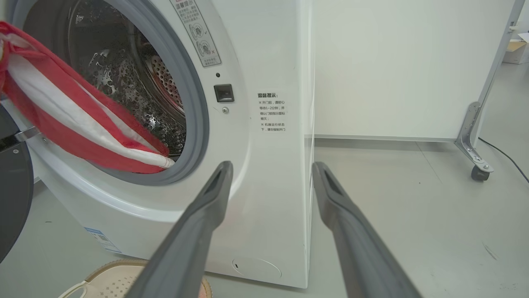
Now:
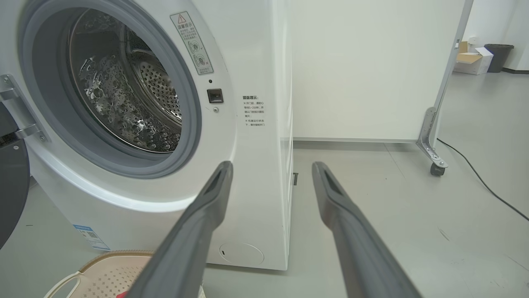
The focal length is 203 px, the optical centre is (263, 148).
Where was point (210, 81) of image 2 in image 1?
[217, 75]
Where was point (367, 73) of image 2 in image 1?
[400, 62]
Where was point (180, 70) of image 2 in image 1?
[182, 63]
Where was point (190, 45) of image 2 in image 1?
[192, 29]
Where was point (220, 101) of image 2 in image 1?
[231, 99]
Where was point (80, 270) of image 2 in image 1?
[86, 280]
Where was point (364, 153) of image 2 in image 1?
[393, 153]
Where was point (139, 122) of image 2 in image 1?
[151, 120]
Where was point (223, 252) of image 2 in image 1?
[236, 265]
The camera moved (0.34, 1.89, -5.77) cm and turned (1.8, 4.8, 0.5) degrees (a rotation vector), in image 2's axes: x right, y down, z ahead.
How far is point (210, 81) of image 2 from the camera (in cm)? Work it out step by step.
Match in image 1: (217, 75)
Lens distortion: small
Corrected for the turn = (217, 75) rotated by (-1.8, -4.8, -0.5) degrees = (199, 81)
Shift in x = 199 - 210 = -11 px
Pixels from centre = 199 - 263 = -64 px
Depth = (focal length * move right - pixels from centre * move ahead) / shift = (203 * 0.34 - (-64) * (-5.77)) / (-11) = (69.02 - 369.28) / (-11) = -300.26 / (-11) = 27.3 cm
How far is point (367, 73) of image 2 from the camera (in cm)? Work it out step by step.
Match in image 1: (400, 62)
Lens distortion: small
Corrected for the turn = (400, 62) rotated by (-1.8, -4.8, -0.5) degrees = (374, 72)
Shift in x = 374 - 367 = 7 px, too small to triangulate
Depth ≈ 76.2 cm
